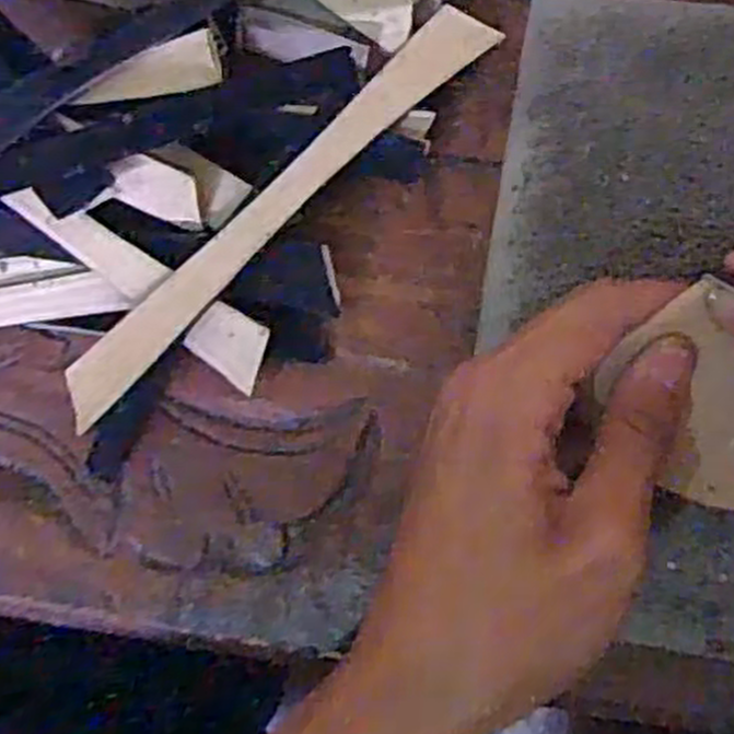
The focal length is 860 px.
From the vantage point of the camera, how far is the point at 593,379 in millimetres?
235

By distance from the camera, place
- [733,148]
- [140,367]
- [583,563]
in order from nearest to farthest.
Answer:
[583,563] < [733,148] < [140,367]

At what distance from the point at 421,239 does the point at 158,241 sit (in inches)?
3.52

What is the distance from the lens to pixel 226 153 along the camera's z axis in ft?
1.035

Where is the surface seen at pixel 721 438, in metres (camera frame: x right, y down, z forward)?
(0.107, 0.022, 0.257)

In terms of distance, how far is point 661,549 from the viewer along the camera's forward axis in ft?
0.922

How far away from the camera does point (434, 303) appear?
32.8cm

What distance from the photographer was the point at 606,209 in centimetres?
28.5

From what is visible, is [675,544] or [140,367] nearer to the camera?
[675,544]

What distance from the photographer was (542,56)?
0.290 meters

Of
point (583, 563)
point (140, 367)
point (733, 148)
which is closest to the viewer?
point (583, 563)

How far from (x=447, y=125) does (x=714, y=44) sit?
0.102 metres

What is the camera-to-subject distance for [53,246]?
328 millimetres

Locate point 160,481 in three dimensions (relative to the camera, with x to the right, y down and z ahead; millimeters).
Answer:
(-68, 35, 349)

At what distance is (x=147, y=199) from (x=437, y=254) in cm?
10.1

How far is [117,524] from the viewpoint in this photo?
0.354m

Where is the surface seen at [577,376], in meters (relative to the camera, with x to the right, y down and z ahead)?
(0.057, 0.002, 0.233)

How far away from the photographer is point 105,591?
0.353 meters

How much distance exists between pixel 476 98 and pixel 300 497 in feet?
0.506

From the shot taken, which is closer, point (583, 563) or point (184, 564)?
point (583, 563)

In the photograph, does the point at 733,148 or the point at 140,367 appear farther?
the point at 140,367

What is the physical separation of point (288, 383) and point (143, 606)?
3.52 inches

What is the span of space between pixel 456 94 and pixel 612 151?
2.51 inches
